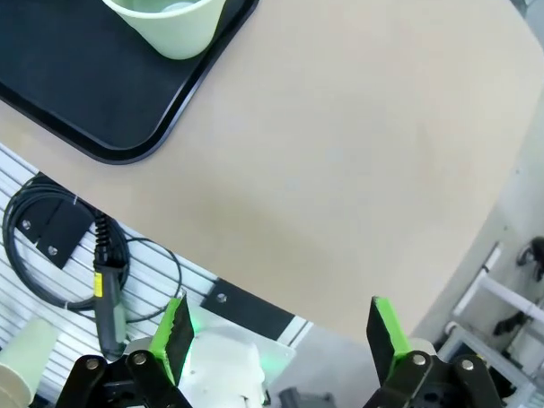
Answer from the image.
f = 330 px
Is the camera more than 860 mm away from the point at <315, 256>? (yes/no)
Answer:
No.
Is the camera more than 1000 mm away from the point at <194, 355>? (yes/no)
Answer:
No.
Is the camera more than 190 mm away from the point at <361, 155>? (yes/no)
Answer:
Yes.
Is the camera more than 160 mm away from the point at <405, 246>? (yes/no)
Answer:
Yes.
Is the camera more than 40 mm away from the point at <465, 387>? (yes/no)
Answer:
Yes.
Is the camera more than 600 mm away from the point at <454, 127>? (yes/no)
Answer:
No.
